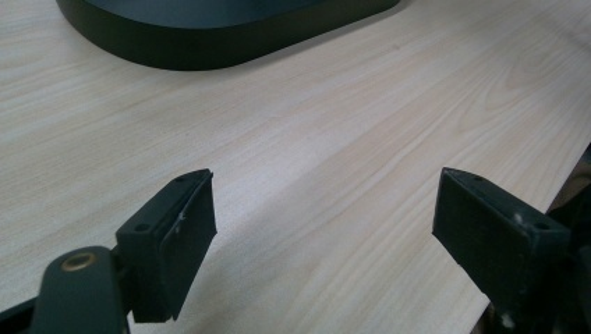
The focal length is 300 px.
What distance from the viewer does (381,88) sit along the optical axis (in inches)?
8.18

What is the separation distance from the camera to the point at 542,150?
0.705ft

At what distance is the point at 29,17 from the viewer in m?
0.17

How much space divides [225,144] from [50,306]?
0.372 feet

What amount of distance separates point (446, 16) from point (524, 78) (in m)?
0.09

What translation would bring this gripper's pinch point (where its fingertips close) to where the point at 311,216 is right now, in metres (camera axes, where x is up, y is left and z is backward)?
(-0.017, 0.002, -0.038)

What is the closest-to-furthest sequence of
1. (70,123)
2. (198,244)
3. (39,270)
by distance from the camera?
1. (198,244)
2. (39,270)
3. (70,123)

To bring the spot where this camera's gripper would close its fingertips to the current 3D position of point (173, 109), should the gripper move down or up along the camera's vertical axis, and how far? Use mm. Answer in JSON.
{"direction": "up", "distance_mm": 39}

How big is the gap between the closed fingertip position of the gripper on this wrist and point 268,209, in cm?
4.4

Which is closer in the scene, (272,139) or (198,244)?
(198,244)

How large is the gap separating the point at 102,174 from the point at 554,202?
0.26m

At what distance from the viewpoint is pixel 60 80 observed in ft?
0.51

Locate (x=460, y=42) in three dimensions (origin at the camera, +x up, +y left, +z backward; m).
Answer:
(0.108, -0.143, -0.260)

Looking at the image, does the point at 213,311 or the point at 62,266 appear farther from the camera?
the point at 213,311

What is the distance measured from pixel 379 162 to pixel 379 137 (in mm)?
18

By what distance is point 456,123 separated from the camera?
20.8cm

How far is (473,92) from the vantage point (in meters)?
0.23

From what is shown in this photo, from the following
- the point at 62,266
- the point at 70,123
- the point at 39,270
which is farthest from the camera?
the point at 70,123

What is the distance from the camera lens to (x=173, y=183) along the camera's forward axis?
0.09 m

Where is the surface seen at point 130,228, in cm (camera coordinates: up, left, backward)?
(-1.4, 3.7, -6.6)

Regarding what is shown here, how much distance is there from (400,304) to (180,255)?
4.31 inches

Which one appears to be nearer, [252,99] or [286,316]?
[286,316]

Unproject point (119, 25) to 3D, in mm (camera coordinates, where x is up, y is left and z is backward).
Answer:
(72, 89, -151)

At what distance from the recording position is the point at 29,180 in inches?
5.10

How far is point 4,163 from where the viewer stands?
0.13m

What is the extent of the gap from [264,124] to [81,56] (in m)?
0.11

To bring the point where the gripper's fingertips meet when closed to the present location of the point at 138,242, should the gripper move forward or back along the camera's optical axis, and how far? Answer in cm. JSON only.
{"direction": "back", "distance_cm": 4.8}
